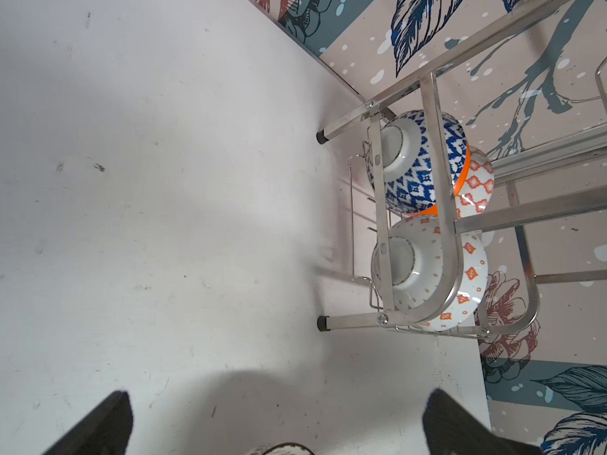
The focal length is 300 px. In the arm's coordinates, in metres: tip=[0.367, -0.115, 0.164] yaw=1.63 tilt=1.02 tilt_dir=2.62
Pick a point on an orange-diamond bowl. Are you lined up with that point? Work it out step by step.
Orange-diamond bowl: at (470, 271)
Spot straight below the gripper: (118, 371)
Offset right in the image ≈ 0.239 m
Offset up in the image ≈ 0.072 m
Image right, in the arm's axes = (cos(yaw), sin(yaw)) = (cos(1.63), sin(1.63)) = (-0.059, 0.998)
Image up, in the arm's axes = (-sin(yaw), cos(yaw)) = (-0.998, -0.059)
Move = offset right × image right + offset up × image up = 0.239 × (-0.059, 0.998) + 0.072 × (-0.998, -0.059) = (-0.086, 0.234) m
New position = tip + move = (0.367, -0.115) + (-0.086, 0.234) = (0.281, 0.119) m
Length of the move = √((-0.086)² + 0.234²) = 0.249 m
Lined up (within 0.02 m)? 0.249 ≥ 0.02, so no
